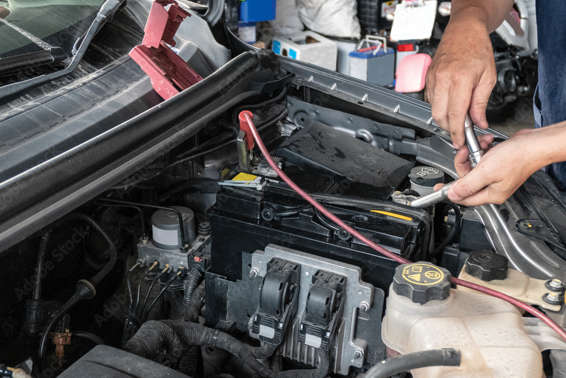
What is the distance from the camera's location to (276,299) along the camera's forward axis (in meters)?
1.01

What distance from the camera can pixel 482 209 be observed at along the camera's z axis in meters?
1.18

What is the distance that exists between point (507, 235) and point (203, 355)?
2.53ft

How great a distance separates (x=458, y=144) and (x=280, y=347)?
2.00ft

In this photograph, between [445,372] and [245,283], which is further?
[245,283]

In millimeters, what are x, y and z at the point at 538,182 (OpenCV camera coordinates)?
(694, -17, 1343)

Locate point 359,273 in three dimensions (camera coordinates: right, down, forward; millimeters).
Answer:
(155, 173, 1013)

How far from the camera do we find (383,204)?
1133 millimetres

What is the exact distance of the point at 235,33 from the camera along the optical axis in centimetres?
423

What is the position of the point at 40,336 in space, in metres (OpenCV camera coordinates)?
(-0.54, 0.33, 1.13)

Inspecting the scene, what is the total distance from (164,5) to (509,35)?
344 centimetres

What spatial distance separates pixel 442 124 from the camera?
111 centimetres

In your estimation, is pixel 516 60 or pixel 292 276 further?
pixel 516 60

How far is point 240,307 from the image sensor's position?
1.20 m

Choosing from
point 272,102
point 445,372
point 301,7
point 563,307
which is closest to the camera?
point 445,372

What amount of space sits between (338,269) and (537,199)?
60 centimetres

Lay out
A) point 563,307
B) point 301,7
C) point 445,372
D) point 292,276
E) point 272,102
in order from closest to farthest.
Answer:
1. point 445,372
2. point 563,307
3. point 292,276
4. point 272,102
5. point 301,7

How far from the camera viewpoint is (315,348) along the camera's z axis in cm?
111

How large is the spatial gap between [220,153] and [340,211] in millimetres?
480

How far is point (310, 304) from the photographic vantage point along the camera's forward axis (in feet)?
3.20

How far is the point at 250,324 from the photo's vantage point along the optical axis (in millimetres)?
1105

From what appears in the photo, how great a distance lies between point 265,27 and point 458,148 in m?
3.82
